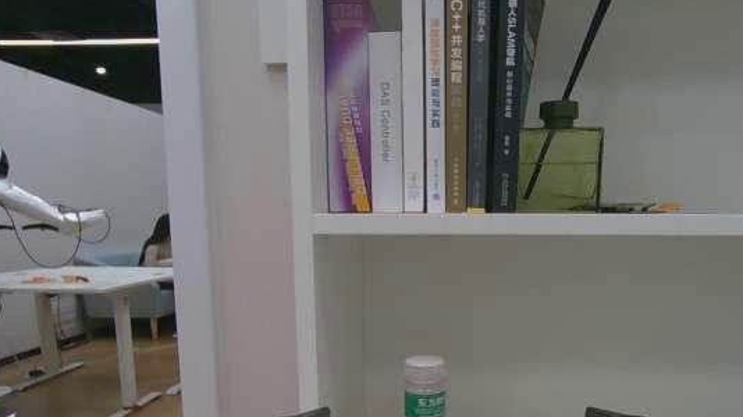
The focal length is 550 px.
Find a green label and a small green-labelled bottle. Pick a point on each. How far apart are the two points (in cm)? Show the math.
Green label: at (420, 406), depth ≈ 53.2 cm
Small green-labelled bottle: at (569, 180), depth ≈ 58.1 cm
Difference in the image plane ≈ 27.9 cm
Depth difference = 58.1 − 53.2 = 4.9 cm
Total distance = √(difference in the image plane² + depth difference²) = √(27.9² + 4.9²) = 28.3 cm
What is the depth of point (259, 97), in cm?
72.1
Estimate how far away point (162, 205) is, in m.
5.285
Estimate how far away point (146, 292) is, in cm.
459.3
